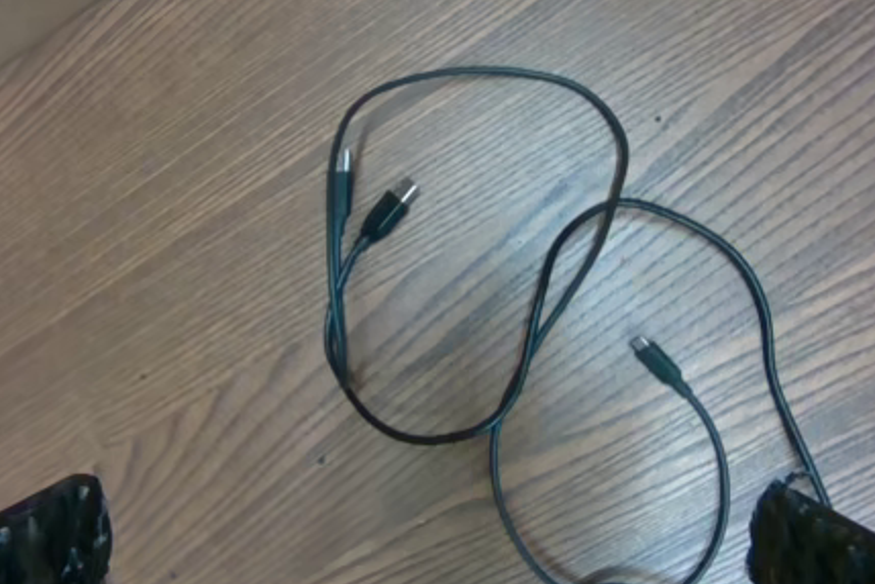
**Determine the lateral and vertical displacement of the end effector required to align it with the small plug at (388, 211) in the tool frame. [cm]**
Left: 2.8 cm and down: 5.8 cm

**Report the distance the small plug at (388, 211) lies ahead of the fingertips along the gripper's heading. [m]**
~0.284 m

